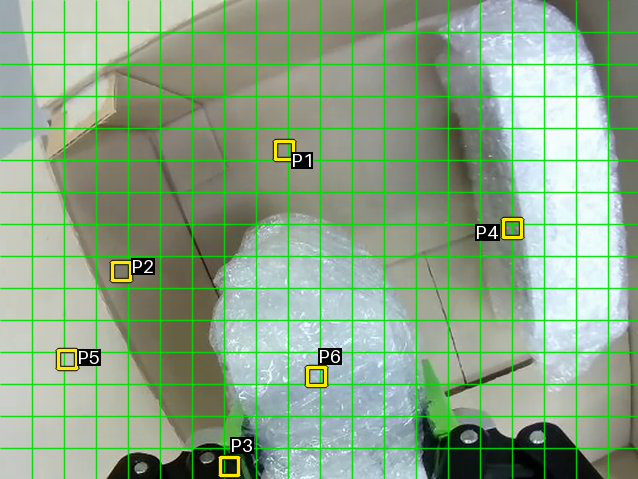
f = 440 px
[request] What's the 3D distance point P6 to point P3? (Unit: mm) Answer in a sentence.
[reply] The distance is about 33 mm.
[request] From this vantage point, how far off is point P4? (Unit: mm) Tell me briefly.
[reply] About 182 mm.
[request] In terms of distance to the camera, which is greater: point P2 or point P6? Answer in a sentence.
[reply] I'd go with point P2.
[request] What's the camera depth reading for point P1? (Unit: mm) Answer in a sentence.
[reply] It's 243 mm away.
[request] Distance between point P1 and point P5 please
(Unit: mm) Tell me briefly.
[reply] Approximately 155 mm.
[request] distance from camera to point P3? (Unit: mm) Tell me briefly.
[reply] Estimated at 98 mm.
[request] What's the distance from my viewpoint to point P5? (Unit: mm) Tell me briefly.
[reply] About 157 mm from the camera.
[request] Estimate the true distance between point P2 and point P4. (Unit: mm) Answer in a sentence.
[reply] I get 168 mm.
